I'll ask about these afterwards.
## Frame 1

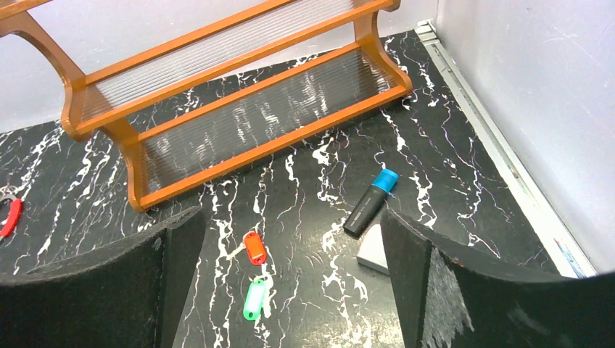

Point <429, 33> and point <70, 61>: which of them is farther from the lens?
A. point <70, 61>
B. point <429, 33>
B
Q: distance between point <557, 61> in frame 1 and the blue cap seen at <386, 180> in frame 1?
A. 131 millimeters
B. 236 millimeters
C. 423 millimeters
B
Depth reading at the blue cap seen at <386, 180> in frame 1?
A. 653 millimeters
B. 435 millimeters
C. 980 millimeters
B
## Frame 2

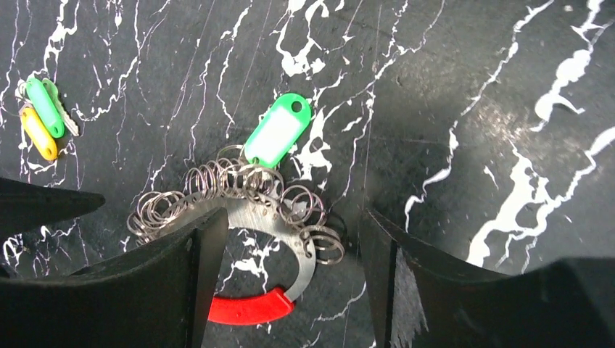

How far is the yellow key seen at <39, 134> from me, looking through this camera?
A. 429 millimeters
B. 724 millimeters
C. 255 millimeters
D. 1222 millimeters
C
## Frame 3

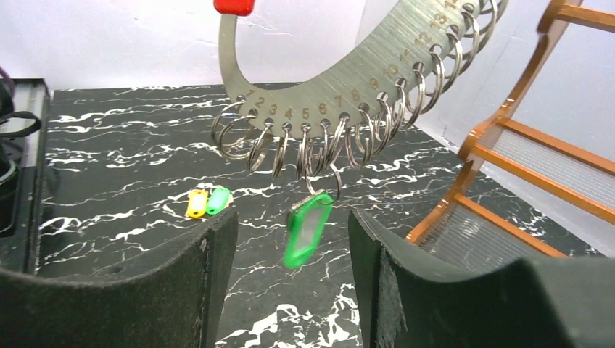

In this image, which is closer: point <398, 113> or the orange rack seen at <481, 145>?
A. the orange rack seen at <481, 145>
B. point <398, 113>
B
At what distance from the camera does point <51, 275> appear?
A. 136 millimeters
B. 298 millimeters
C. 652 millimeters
B
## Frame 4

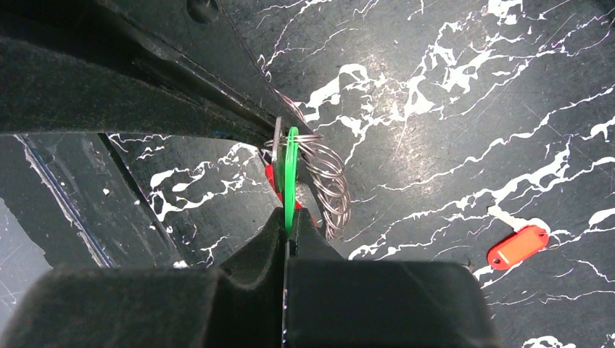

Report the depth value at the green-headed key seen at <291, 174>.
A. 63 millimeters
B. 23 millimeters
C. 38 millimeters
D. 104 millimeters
D
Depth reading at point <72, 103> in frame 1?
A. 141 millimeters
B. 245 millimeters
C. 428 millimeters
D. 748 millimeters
C
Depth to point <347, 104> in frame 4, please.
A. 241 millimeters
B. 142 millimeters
A
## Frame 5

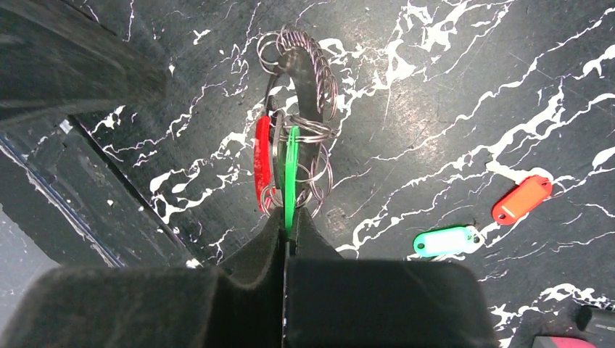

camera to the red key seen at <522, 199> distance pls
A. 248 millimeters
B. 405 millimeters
A
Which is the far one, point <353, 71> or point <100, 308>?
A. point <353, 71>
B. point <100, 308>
A
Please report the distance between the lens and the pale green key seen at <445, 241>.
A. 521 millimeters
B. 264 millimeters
B
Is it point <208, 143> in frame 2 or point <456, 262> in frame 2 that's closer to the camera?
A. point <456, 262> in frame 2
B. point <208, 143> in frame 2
A
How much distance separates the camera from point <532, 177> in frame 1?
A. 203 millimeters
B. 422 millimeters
B
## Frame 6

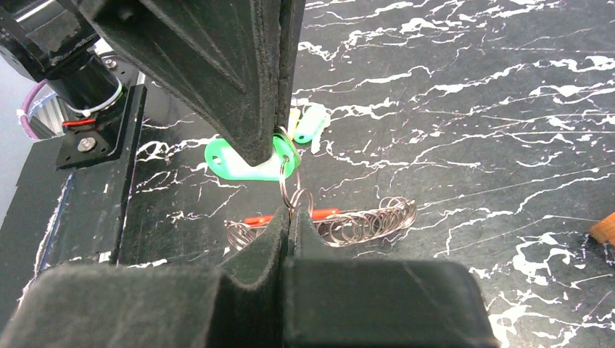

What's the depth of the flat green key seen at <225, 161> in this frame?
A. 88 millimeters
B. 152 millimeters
B
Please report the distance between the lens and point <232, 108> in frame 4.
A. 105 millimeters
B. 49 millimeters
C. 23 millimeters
A
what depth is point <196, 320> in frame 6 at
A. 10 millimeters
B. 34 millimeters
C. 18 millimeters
B
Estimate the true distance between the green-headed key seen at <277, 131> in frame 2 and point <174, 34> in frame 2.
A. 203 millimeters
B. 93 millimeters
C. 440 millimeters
B
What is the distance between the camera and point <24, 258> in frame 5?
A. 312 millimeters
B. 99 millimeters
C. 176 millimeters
A
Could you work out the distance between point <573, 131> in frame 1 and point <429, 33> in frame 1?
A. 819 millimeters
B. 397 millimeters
B
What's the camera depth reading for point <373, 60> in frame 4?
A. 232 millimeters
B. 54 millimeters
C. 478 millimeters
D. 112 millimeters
A
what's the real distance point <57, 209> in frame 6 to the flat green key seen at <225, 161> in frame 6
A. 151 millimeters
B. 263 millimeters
B
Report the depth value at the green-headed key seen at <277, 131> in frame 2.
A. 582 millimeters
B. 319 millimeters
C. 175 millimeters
C
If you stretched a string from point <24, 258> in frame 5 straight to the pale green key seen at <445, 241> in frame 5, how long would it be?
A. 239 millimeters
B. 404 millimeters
B
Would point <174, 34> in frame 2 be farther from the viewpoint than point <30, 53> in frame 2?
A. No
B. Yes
A
